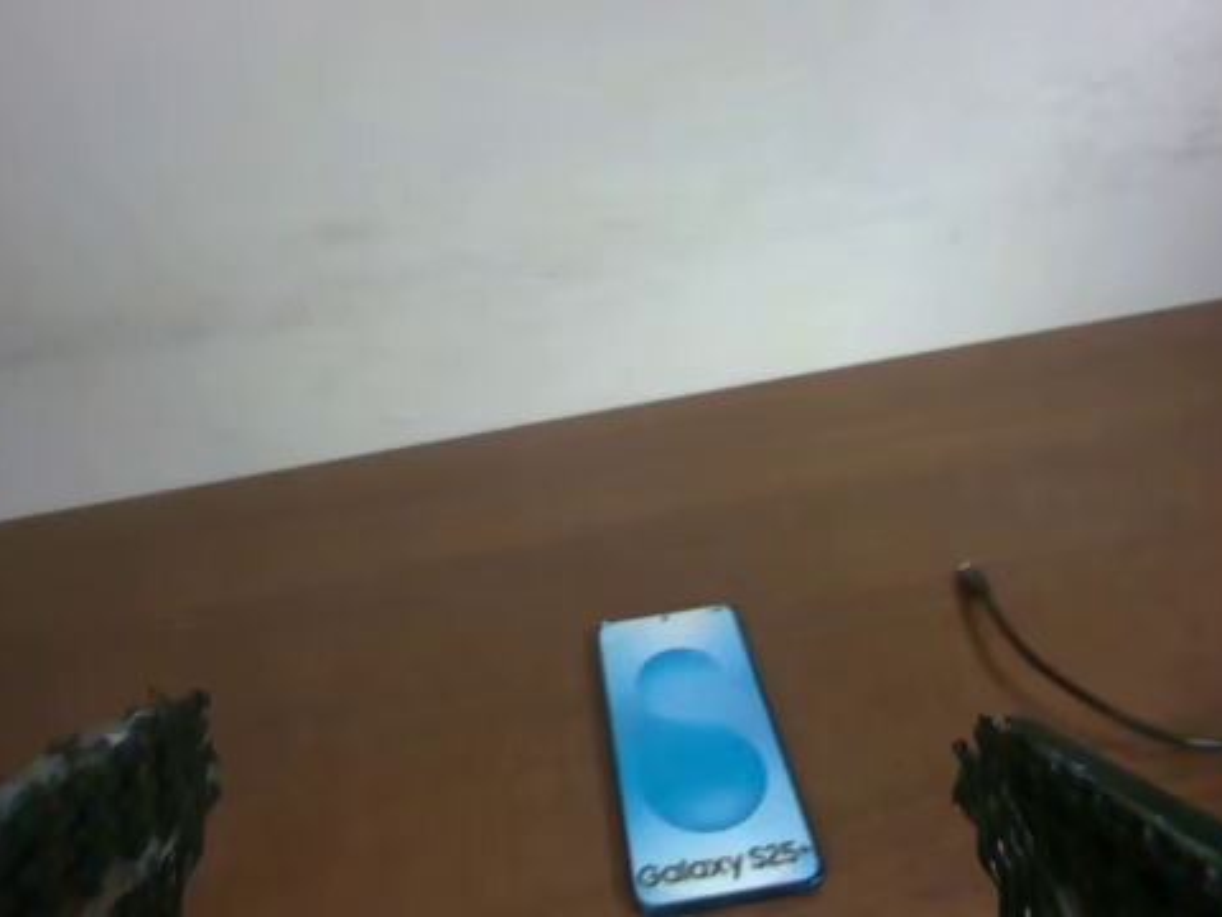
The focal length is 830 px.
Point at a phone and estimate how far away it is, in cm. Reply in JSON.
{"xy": [719, 831], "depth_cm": 33.7}
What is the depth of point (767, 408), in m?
0.64
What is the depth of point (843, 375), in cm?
67.0
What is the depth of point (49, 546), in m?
0.58
